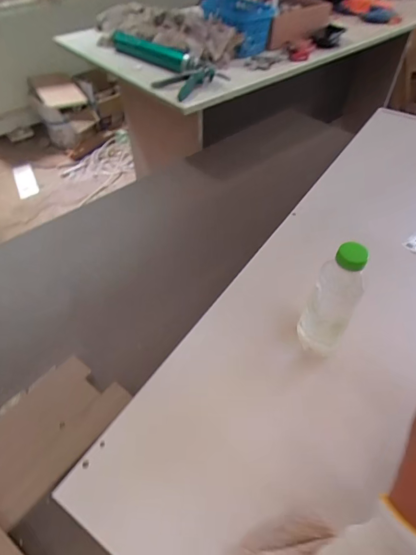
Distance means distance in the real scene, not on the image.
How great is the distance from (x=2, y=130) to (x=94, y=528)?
2248mm

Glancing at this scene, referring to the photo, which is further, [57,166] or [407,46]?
[407,46]

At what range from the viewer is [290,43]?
1.247 metres

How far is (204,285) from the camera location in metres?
0.766

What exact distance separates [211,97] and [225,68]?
219 mm

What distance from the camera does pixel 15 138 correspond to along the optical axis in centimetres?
213.0

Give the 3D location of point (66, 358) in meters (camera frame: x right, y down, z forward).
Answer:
(-0.246, 0.141, 0.624)

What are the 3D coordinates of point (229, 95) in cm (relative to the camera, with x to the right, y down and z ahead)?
(6.1, -51.2, 100.6)

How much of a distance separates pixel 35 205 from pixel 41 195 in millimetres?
72

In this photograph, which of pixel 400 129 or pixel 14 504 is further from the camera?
pixel 400 129

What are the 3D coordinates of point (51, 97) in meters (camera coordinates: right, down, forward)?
(-0.843, -0.972, 1.930)

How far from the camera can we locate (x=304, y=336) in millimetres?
604

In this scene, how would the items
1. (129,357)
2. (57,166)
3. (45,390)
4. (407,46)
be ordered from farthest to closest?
(407,46), (57,166), (129,357), (45,390)

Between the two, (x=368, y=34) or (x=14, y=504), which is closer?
(x=14, y=504)

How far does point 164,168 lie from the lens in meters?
0.975

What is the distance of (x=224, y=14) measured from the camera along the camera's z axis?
42.30 inches

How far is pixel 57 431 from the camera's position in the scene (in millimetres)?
554

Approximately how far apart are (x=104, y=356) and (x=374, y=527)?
46.7 centimetres

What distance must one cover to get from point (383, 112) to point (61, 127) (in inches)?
63.89

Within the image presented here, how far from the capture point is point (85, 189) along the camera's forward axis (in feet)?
6.166

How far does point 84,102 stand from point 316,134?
146.3 cm

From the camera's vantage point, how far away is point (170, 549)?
17.46 inches

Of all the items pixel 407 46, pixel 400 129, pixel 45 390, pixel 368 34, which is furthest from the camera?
pixel 407 46
